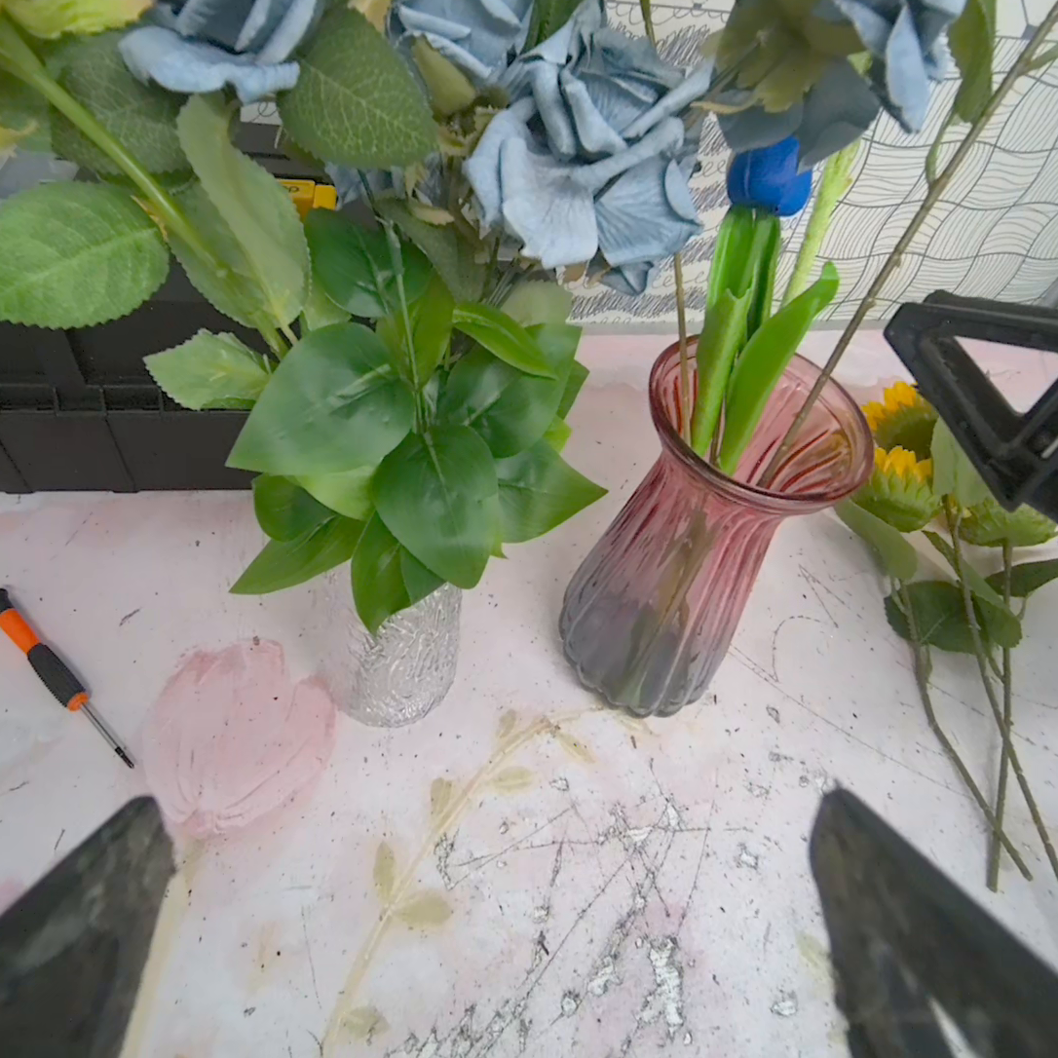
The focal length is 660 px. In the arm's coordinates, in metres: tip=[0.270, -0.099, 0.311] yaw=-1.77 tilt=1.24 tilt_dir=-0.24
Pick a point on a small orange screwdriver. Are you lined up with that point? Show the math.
Small orange screwdriver: pixel (48, 672)
Spot straight below the gripper: (419, 1047)
Error right in the picture ≈ -0.228 m
Error up in the picture ≈ 0.154 m
Picture right, in the arm's axes = (cos(yaw), sin(yaw)) = (cos(-1.77), sin(-1.77)) = (-0.198, -0.980)
Picture up, in the arm's axes = (-sin(yaw), cos(yaw)) = (0.980, -0.198)
Move = error right × picture right + error up × picture up = -0.228 × (-0.198, -0.980) + 0.154 × (0.980, -0.198) = (0.196, 0.193) m
Goal = tip + move = (0.270, -0.099) + (0.196, 0.193) = (0.466, 0.094) m
Distance to move = √(0.196² + 0.193²) = 0.275 m
Lined up (within 0.02 m)? 0.275 ≥ 0.02, so no
